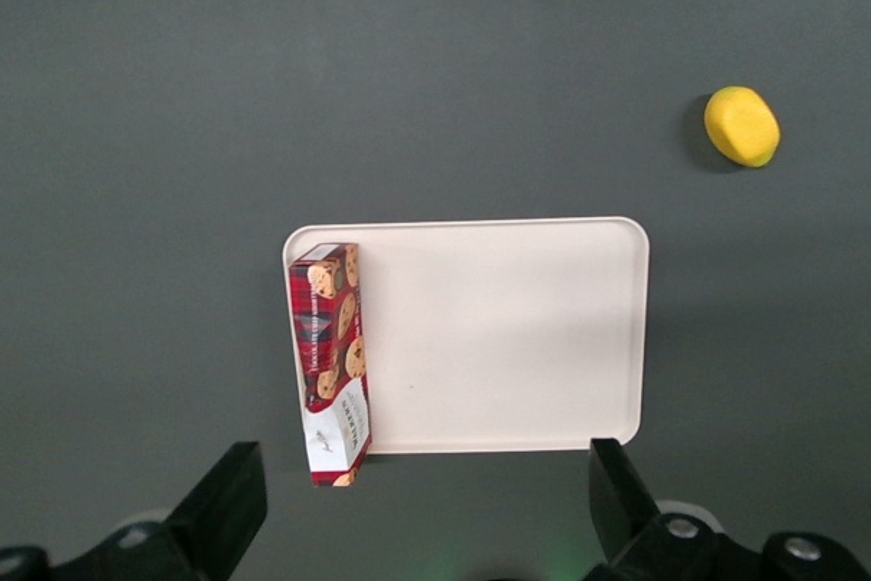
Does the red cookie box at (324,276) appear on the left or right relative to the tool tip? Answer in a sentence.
With the gripper as reference, the red cookie box sits to the left.

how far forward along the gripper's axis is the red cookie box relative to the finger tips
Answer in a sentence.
Only counting the approach direction, the red cookie box is forward of the fingertip plane by 13.6 inches.

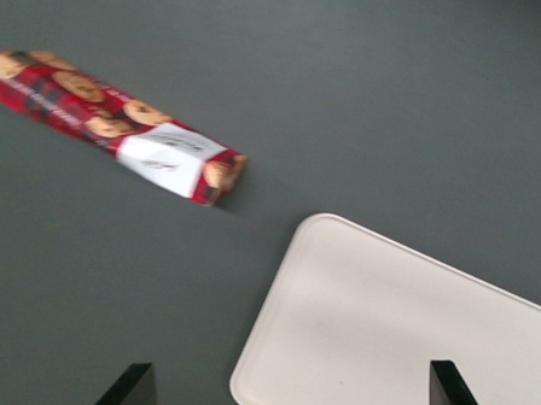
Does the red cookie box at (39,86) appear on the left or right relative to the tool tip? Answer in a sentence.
With the gripper as reference, the red cookie box sits to the left.

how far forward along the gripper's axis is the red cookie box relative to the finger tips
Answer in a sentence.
Only counting the approach direction, the red cookie box is forward of the fingertip plane by 11.3 inches.

